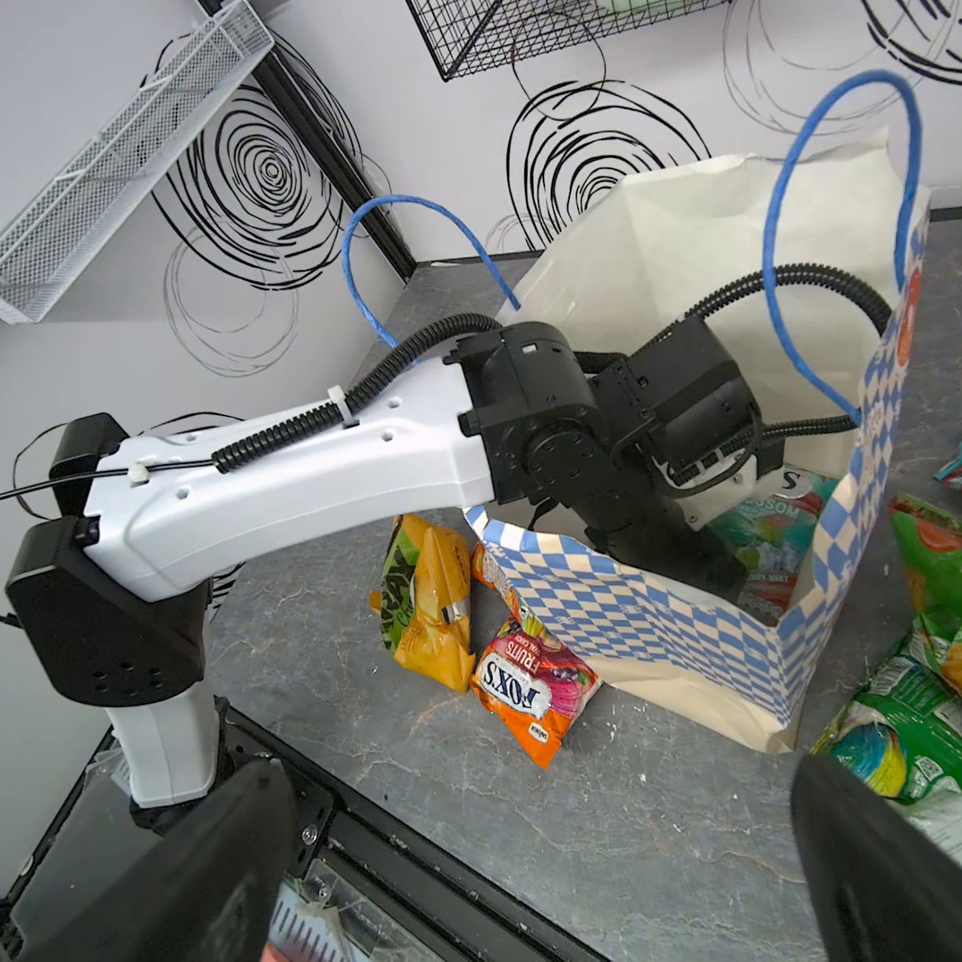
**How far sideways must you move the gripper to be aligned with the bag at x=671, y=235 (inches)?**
right by 3.8 inches

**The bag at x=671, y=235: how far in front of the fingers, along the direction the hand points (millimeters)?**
about 339 millimeters

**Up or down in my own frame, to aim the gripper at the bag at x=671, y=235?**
up

